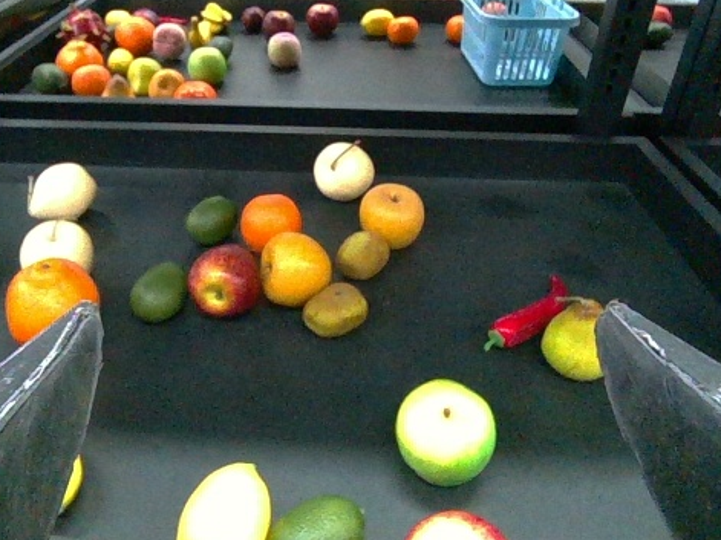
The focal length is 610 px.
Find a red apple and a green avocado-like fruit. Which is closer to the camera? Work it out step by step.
Red apple: at (222, 282), depth ≈ 65.9 cm
Green avocado-like fruit: at (323, 525), depth ≈ 44.3 cm
Depths: 44.3 < 65.9
Answer: green avocado-like fruit
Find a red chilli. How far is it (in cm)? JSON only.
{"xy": [522, 317], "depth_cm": 65.7}
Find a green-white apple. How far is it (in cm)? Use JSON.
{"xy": [446, 430], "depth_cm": 49.7}
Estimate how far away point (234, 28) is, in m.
1.671
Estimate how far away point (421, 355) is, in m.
0.645
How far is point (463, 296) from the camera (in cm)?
72.7
